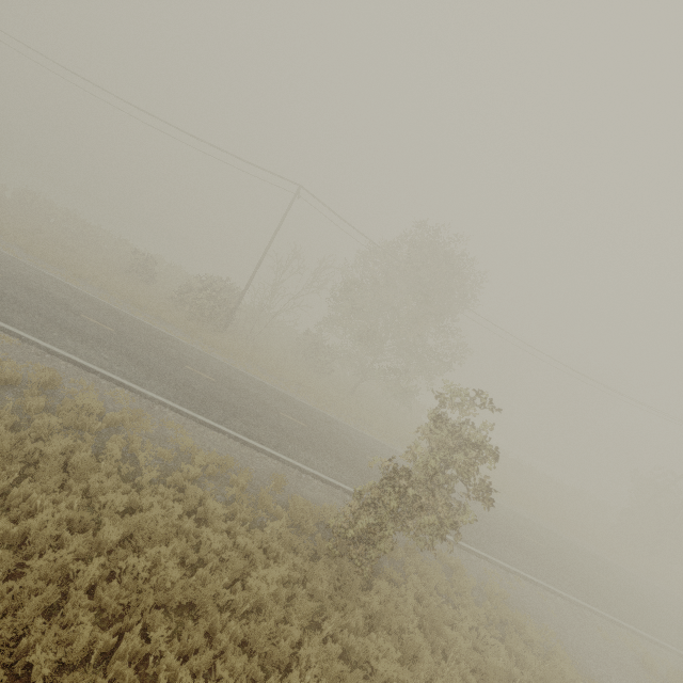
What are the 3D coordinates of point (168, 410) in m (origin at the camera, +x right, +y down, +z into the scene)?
(-6.31, 2.51, 12.43)

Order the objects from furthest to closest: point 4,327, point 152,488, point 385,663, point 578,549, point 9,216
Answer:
point 9,216, point 578,549, point 4,327, point 152,488, point 385,663

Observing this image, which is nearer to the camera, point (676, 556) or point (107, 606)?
point (107, 606)

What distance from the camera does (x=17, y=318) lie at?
12500 mm

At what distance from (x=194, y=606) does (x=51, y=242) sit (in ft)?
85.9

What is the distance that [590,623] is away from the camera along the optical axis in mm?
14258

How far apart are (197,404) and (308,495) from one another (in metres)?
5.60

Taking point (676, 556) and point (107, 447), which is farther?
point (676, 556)

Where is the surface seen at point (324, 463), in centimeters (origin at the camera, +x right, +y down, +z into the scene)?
(-70, 521, 1455)

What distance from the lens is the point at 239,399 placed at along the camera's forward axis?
15844 mm

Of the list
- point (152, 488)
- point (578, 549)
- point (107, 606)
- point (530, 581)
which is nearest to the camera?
point (107, 606)

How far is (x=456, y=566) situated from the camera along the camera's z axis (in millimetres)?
12586

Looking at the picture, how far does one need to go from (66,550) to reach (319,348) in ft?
73.0

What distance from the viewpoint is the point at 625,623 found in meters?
15.6

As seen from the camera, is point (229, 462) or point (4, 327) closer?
point (229, 462)

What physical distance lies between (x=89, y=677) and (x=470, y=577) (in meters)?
12.0

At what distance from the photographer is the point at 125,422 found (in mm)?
10438

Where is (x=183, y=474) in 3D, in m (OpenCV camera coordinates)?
(-4.44, 3.72, 9.56)
